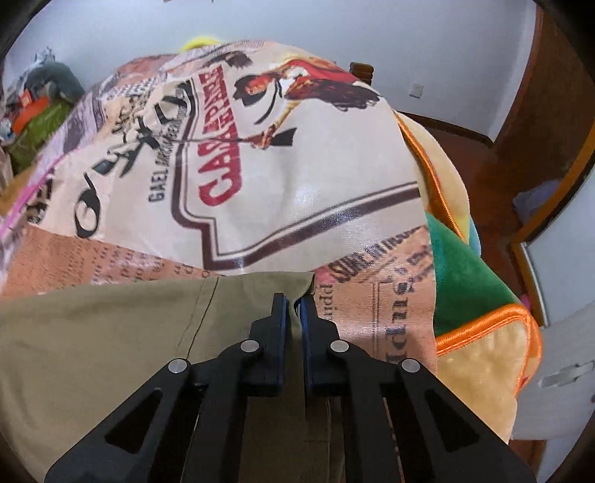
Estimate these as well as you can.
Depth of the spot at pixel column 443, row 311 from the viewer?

Around 3.9 in.

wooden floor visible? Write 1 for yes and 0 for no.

1

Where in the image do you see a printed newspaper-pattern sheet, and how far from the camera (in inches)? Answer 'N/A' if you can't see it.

column 298, row 178, 5.7 in

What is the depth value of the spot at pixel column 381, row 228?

Around 4.8 in.

